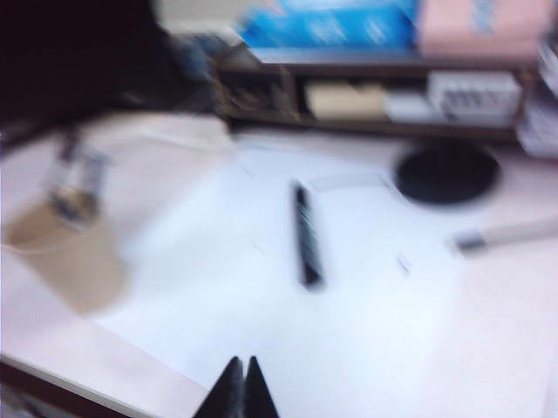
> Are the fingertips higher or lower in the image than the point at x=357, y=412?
Higher
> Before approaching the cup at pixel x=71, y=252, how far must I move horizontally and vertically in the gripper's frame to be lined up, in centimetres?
14.6 cm to the left, 9.4 cm down
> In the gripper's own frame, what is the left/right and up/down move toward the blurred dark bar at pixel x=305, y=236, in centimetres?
2.4 cm to the right, 12.7 cm down
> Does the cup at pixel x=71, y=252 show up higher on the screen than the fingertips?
Yes
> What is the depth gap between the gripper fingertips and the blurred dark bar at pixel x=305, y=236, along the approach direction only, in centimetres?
About 22.9 cm
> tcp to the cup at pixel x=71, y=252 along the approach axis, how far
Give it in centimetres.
About 16.0 cm
